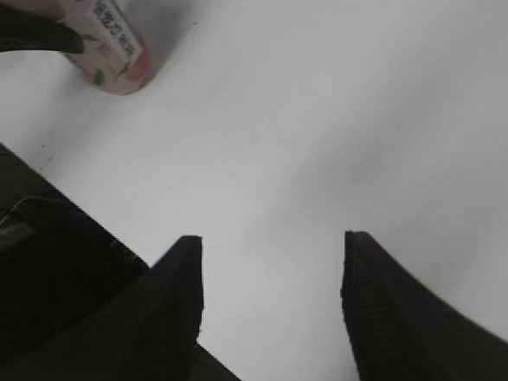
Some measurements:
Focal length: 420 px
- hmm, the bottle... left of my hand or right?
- left
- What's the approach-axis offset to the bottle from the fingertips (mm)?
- 259mm
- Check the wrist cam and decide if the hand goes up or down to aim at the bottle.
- up
